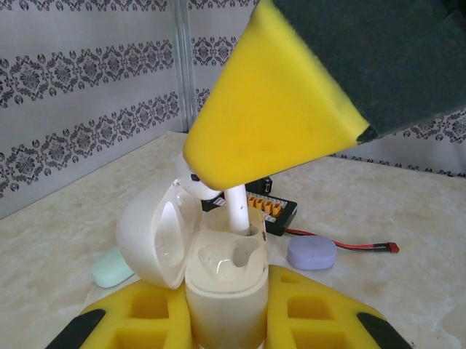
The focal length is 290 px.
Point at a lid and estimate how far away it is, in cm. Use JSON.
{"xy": [159, 223], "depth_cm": 6.5}
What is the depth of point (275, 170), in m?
0.064
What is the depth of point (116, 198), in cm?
51.3
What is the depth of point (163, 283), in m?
0.065
